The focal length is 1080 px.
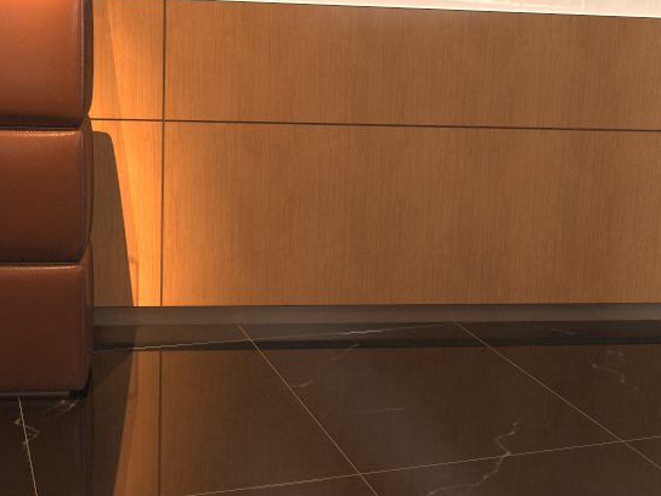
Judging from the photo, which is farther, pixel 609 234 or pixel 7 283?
pixel 609 234

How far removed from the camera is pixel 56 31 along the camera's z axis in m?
3.66

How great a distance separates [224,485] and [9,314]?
1068 mm

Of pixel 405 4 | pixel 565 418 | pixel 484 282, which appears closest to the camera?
pixel 565 418

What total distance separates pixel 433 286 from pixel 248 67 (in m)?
1.32

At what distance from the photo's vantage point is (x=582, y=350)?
15.7ft

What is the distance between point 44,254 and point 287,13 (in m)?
1.50

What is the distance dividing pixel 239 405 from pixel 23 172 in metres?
1.15

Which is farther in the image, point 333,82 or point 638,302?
point 638,302

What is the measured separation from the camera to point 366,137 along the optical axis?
4.75m

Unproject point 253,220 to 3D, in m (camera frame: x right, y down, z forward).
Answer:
(-0.34, -0.12, 4.77)

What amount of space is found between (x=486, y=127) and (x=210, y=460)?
2.07 meters

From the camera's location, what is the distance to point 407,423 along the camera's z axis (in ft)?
12.9

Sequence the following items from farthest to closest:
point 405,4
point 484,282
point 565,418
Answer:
point 484,282 > point 405,4 > point 565,418

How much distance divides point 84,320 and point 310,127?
4.46 feet

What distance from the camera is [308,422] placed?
391 cm

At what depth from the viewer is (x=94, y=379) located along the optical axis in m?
4.21

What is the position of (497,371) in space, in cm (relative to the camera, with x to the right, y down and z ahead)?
(69, 51, 448)

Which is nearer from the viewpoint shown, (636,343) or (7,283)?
(7,283)

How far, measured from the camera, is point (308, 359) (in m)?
4.53

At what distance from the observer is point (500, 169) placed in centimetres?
489

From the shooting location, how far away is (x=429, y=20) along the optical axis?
4.66 m

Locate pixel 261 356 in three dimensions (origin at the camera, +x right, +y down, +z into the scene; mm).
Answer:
(-287, 453, 4534)
